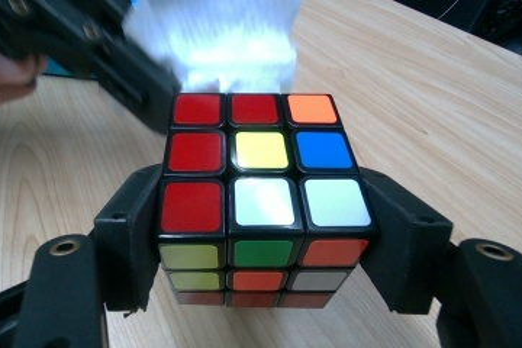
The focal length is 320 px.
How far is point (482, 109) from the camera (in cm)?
26.4
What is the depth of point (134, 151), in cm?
23.0
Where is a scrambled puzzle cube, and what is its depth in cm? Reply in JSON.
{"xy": [266, 222], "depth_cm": 7.0}
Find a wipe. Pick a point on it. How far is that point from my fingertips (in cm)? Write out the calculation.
Where the fingertips would meet: pixel (248, 198), depth ≈ 11.2 cm
Wipe: pixel (221, 42), depth ≈ 12.0 cm
Forward = object depth - fingertip depth = 12.0 - 11.2 = 0.8 cm
Right of the fingertips ≈ -1.0 cm
Down from the fingertips ≈ -5.9 cm
Distance = √(forward² + right² + down²) = √(0.8² + (-1.0)² + (-5.9)²) = 6.0 cm
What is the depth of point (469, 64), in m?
0.314
